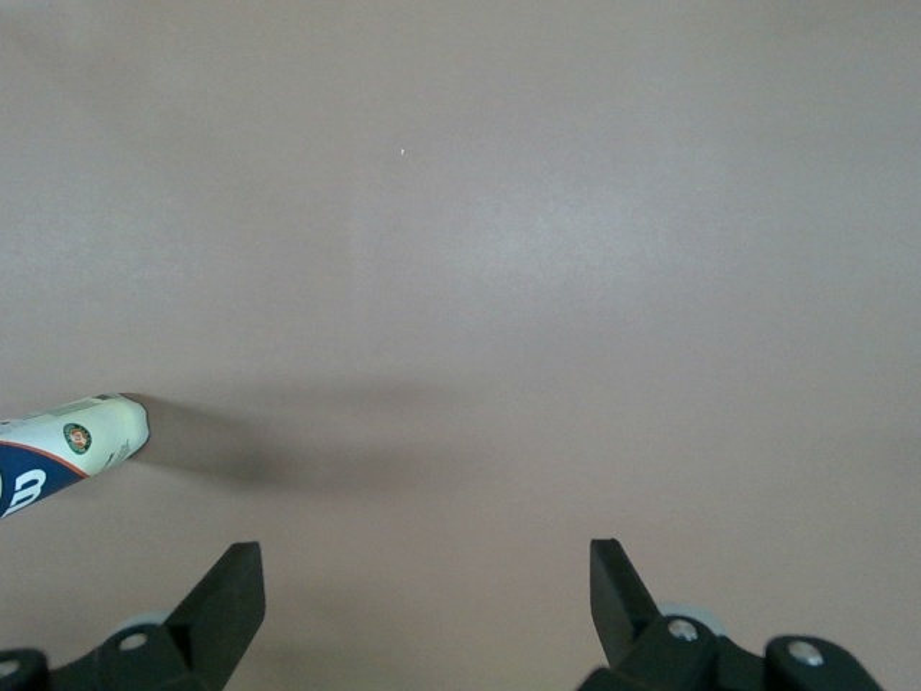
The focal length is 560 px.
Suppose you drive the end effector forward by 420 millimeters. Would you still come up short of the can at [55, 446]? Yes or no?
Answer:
no
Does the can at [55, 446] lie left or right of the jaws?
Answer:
left
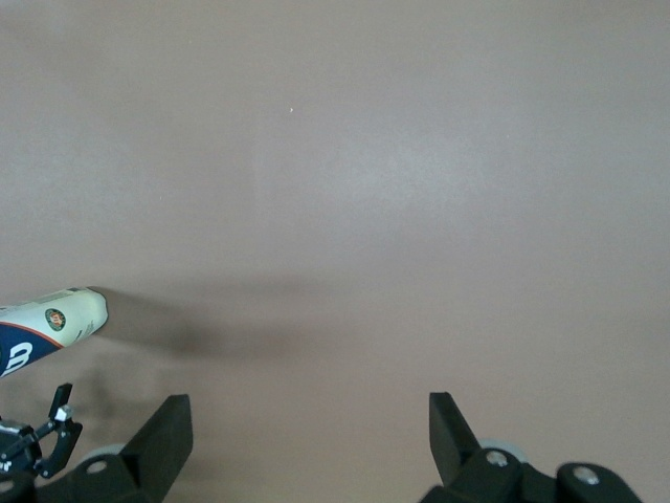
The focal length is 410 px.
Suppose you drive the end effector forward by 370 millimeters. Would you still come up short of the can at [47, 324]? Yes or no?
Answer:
no
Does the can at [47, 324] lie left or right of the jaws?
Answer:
left
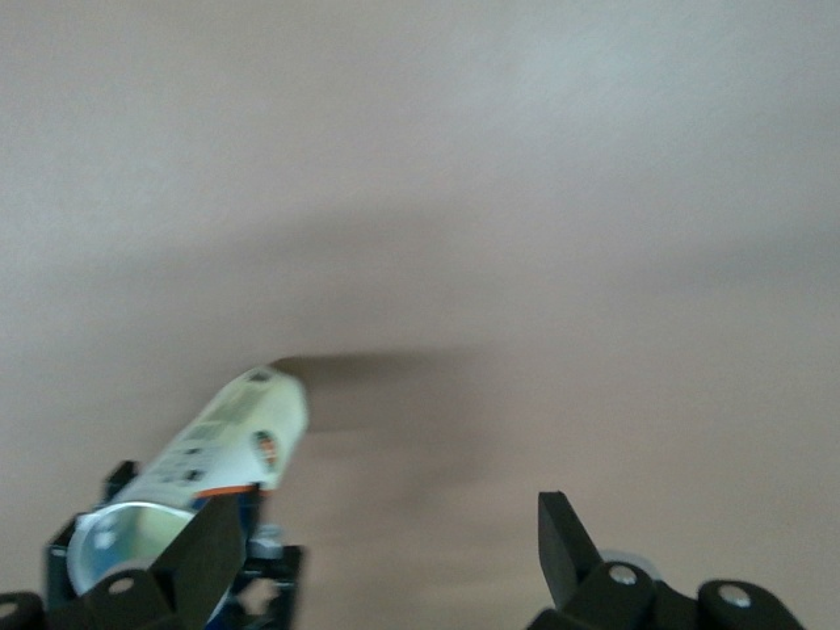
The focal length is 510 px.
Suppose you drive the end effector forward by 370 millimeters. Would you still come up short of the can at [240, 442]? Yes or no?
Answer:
no
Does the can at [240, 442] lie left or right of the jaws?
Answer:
left
